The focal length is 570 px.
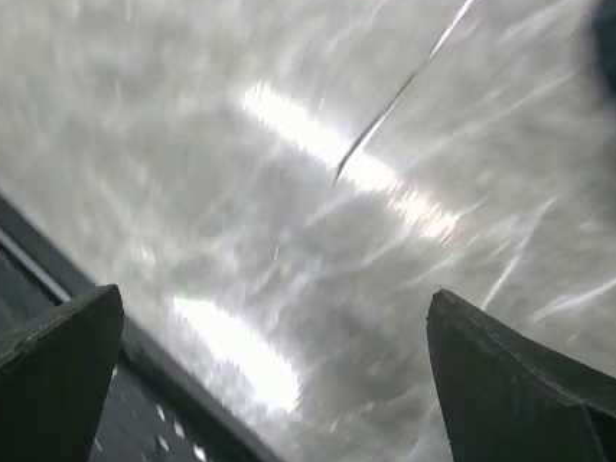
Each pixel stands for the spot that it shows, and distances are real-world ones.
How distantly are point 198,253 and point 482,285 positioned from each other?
0.122 m

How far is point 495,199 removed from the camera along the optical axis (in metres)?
0.229

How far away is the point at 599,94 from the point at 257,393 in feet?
0.602

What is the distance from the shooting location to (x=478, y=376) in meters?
0.110

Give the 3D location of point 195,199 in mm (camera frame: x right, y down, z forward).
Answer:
(-52, -14, 261)

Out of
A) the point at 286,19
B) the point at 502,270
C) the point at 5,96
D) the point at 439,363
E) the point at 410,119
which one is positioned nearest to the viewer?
the point at 439,363

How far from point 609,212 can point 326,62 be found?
134mm

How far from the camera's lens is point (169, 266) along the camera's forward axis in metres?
0.257

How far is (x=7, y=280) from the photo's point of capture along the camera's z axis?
27.5cm

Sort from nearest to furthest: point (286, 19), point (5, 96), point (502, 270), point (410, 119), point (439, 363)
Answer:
point (439, 363) < point (502, 270) < point (410, 119) < point (286, 19) < point (5, 96)

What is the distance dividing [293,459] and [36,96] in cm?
22.6

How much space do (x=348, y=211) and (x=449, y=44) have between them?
0.085 m

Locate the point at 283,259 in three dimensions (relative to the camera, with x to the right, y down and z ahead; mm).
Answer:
(-11, 12, 245)

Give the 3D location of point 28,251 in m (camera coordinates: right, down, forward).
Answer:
(-0.140, 0.010, 0.277)

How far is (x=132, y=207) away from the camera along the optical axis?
0.269 meters

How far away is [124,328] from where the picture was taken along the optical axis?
0.256 metres

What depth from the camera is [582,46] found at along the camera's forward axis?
234 mm

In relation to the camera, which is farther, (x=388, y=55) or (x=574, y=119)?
(x=388, y=55)

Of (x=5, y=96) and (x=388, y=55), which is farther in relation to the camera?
(x=5, y=96)

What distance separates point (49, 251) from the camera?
27.5cm

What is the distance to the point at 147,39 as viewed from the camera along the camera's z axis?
11.30 inches

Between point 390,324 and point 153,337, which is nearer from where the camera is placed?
point 390,324

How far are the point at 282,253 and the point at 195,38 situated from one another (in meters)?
0.120
